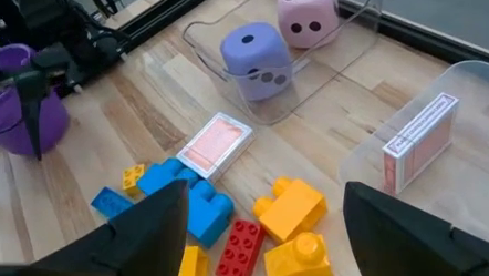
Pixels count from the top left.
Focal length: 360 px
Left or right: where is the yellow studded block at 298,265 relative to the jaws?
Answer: Right.
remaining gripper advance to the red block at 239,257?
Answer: I'd say 208 mm.
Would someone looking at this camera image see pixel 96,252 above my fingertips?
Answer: No.
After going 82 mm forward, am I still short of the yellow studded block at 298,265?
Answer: Yes
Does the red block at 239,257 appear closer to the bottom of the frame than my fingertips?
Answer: Yes.
